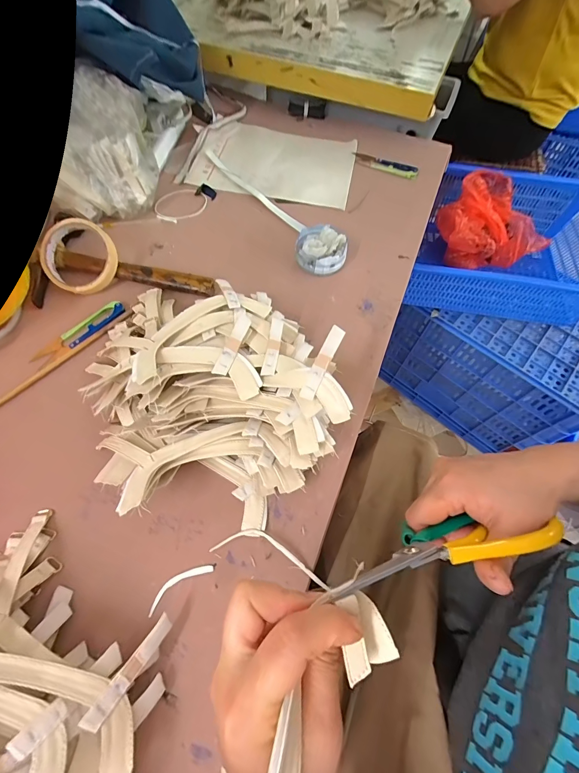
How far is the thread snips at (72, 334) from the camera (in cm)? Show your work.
Endpoints: (35, 361), (120, 302)
Actual size: about 12.5 cm
Size in pixels = sqrt((120 - 35)^2 + (361 - 302)^2) = 103 px
Focal length: about 340 px
Depth = focal length * actual size / size in pixels = 340 * 12.5 / 103 = 41.3 cm
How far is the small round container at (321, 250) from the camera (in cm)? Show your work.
Endpoints: (295, 250), (347, 250)
Actual size: about 7.3 cm
Size in pixels = 347 - 295 = 52 px
Depth = focal length * actual size / size in pixels = 340 * 7.3 / 52 = 47.7 cm
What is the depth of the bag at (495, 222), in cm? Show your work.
Endpoints: (442, 239), (550, 239)
Actual size: about 27.5 cm
Size in pixels = 550 - 442 = 108 px
Depth = focal length * actual size / size in pixels = 340 * 27.5 / 108 = 86.6 cm
